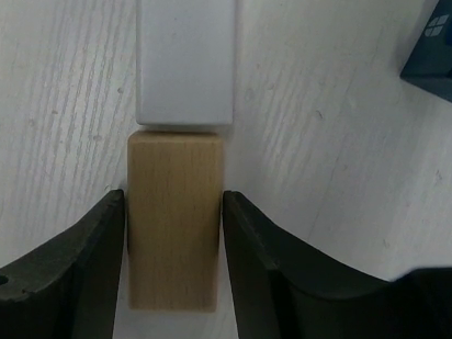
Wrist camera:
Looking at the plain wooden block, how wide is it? The width across the plain wooden block works out to 1.1 inches.
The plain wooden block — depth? The z-distance from the camera to the plain wooden block is 5.3 inches.
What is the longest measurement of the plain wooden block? The physical length of the plain wooden block comes to roughly 2.2 inches.
